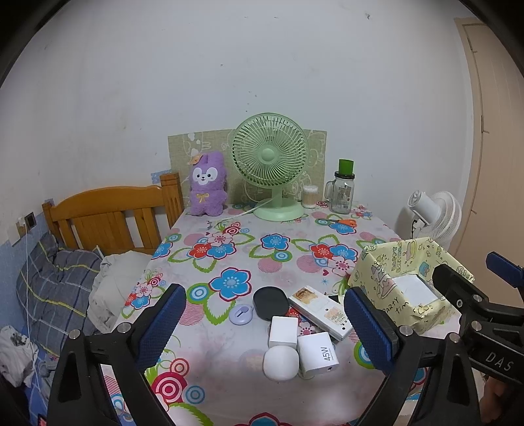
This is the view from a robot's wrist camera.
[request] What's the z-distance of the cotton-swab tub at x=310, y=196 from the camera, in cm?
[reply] Close to 70.3 centimetres.
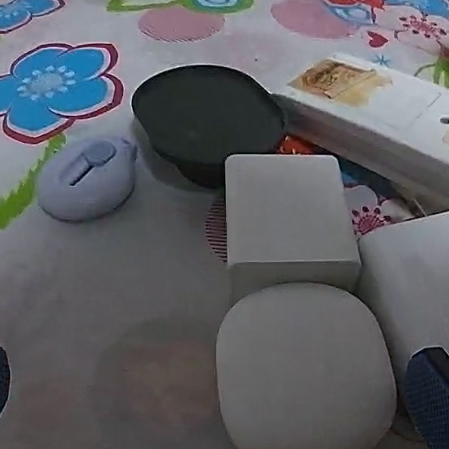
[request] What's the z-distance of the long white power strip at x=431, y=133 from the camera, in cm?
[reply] Close to 15.9 centimetres.
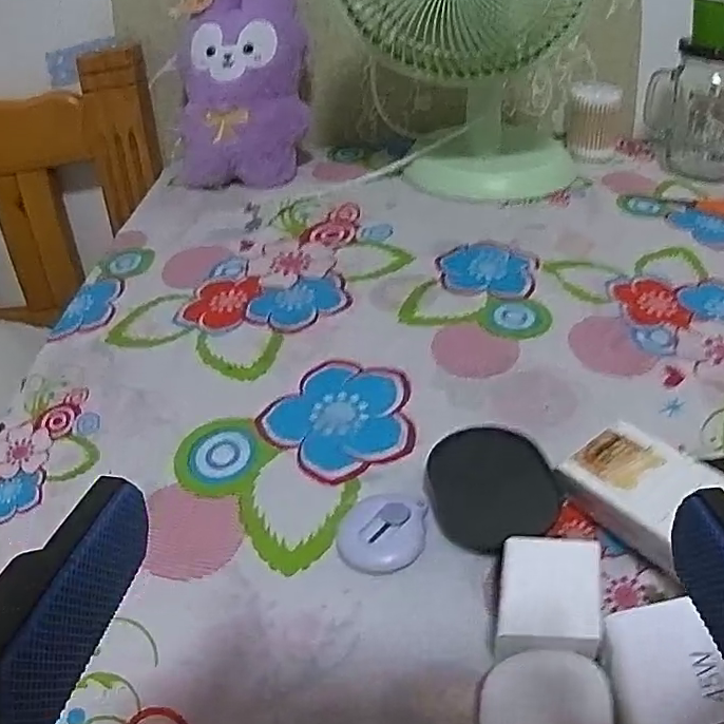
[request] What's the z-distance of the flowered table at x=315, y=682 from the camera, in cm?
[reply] Close to 21.5 centimetres.
